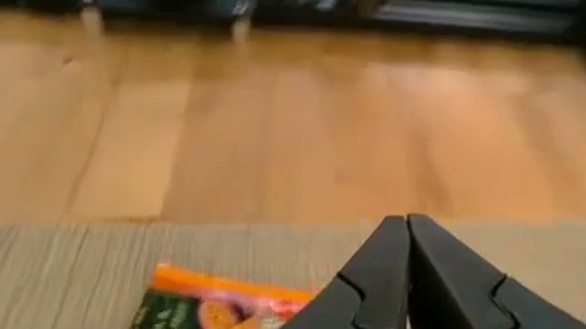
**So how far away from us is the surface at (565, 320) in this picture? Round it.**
2 inches

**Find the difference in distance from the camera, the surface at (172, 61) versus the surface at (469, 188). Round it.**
3 inches

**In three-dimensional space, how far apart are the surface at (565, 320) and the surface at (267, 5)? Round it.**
15 inches

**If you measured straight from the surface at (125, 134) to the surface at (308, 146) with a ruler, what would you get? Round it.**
4 inches

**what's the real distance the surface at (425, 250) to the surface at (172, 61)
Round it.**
13 inches

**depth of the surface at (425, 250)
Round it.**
3 inches

